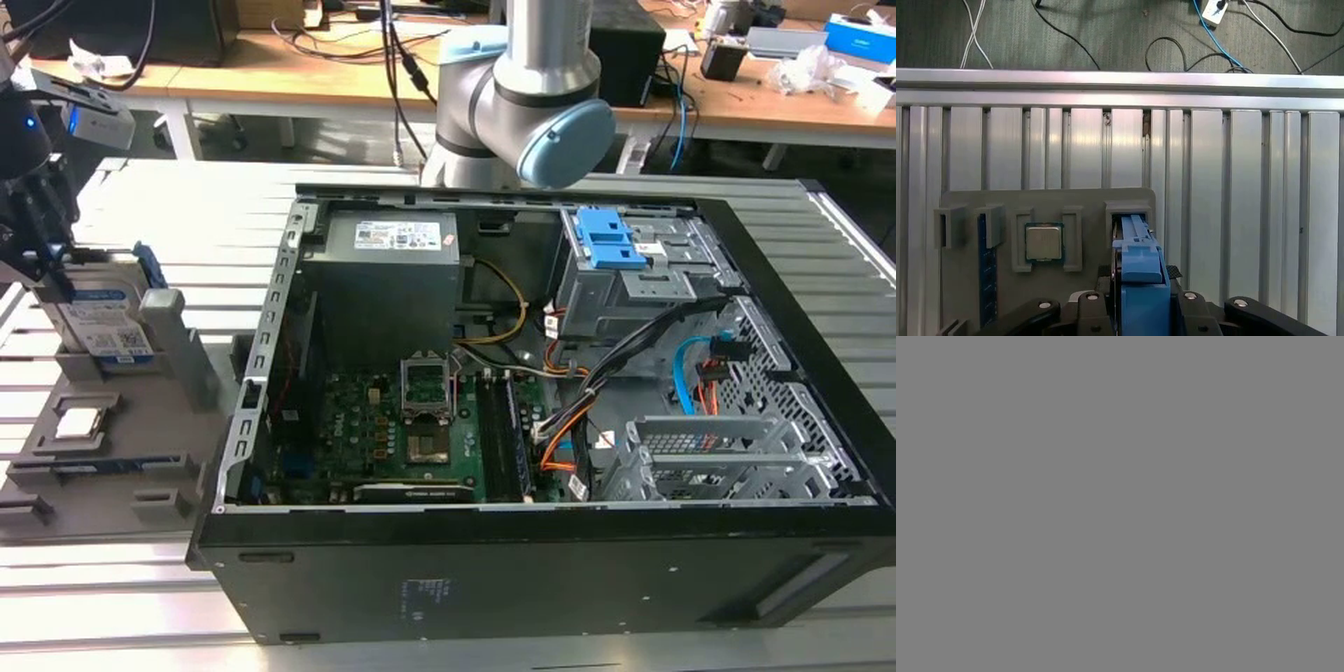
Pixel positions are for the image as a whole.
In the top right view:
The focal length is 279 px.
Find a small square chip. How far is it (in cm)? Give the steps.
Pixel: (1043, 242)
Edge pixels: (1043, 223), (1043, 261)
Apparent size = 261 − 223 = 38 px
Physical size ≈ 3.5 cm
Distance from the camera = focal length × physical size ÷ apparent size = 279 × 3.5 ÷ 38 = 25.7 cm
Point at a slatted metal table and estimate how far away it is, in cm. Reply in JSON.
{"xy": [1246, 196], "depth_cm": 27.8}
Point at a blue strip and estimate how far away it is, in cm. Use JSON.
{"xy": [983, 273], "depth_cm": 24.5}
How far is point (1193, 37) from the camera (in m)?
1.119
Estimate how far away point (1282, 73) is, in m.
1.135
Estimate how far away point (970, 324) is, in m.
0.264
